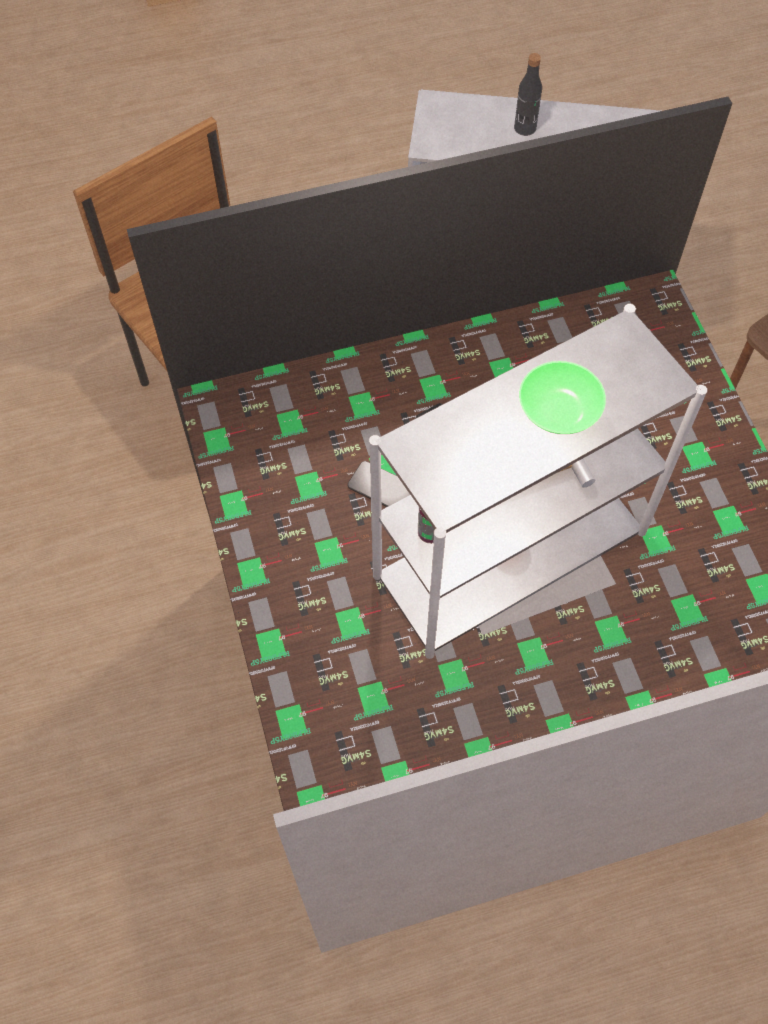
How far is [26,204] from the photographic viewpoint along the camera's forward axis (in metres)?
4.05

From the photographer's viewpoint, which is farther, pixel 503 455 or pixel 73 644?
pixel 73 644

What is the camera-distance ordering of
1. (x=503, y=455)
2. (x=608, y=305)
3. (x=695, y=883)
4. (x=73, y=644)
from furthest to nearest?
(x=73, y=644) > (x=695, y=883) > (x=608, y=305) > (x=503, y=455)

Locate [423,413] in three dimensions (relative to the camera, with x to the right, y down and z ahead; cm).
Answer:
(8.4, -21.0, 251.0)

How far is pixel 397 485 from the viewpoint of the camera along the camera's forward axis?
2.43 meters

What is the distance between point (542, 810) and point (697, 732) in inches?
13.89

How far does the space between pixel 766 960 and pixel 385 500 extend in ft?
5.06

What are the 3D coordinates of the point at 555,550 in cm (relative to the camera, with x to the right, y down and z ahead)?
(34.2, 7.7, 234.9)

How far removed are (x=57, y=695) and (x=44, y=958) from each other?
2.232 feet

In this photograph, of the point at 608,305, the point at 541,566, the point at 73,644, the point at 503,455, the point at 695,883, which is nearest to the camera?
the point at 503,455

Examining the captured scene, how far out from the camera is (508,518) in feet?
6.89

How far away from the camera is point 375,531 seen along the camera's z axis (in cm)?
215.1

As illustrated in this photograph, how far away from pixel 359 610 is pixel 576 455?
627 mm

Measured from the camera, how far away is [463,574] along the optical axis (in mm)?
2049

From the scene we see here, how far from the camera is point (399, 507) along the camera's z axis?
83.15 inches

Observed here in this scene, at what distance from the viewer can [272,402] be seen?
253.4 cm

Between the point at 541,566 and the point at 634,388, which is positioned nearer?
the point at 634,388

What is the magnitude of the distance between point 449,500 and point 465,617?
503mm

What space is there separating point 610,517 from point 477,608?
1.120ft

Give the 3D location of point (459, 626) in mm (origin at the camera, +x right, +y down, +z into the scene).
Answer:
(146, 221, 2273)

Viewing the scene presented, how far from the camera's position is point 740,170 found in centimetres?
411.3

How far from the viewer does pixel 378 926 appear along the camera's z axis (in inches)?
110.28
